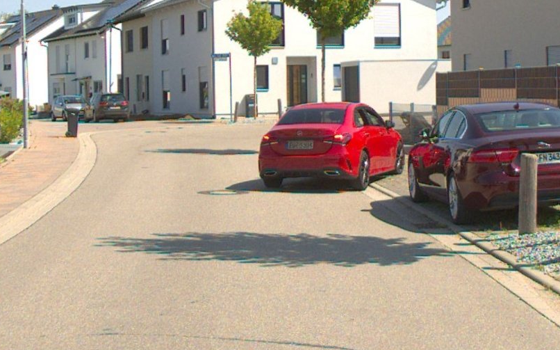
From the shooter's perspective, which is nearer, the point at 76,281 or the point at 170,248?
the point at 76,281

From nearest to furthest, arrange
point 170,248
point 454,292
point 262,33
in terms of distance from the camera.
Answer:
point 454,292, point 170,248, point 262,33

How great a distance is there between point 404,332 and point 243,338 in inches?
42.3

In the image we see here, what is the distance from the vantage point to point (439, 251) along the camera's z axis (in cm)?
1154

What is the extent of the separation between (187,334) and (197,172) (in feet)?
51.1

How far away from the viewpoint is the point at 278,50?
57493 millimetres

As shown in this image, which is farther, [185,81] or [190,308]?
[185,81]

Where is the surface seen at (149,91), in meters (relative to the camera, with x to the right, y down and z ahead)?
(-8.04, -4.87, 68.85)

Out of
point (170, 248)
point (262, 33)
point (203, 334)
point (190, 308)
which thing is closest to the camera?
point (203, 334)

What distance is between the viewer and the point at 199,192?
18.2 meters

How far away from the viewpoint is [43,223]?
556 inches

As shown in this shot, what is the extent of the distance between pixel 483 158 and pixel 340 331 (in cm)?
604

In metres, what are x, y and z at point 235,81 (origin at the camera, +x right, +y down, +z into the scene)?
(-2.27, -4.49, 56.74)

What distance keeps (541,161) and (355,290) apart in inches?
153

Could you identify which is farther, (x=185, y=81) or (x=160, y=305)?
(x=185, y=81)

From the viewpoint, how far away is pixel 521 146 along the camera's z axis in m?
13.0

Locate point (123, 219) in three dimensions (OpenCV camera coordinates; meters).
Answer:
(-2.01, 0.54, 14.47)

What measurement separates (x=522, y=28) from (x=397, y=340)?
28.9m

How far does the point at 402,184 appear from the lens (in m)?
19.3

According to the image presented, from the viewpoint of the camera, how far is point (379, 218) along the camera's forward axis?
14.7 metres

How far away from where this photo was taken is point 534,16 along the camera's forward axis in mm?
34018

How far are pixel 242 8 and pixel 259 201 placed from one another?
40.6m

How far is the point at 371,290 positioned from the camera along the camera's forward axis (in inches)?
360
